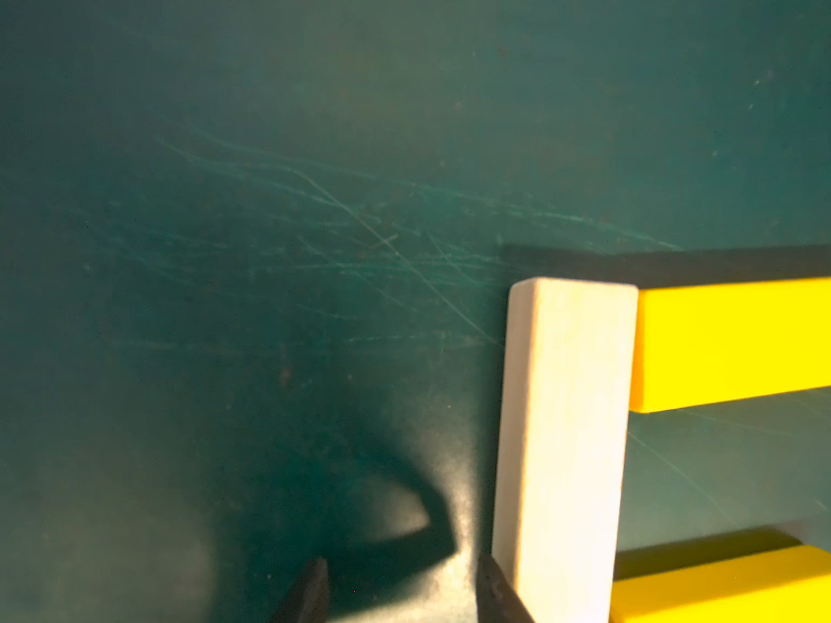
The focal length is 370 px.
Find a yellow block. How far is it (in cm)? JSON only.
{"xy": [727, 342], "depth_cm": 9.3}
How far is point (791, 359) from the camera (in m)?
0.098
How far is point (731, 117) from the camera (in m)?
0.099
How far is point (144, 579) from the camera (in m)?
0.083
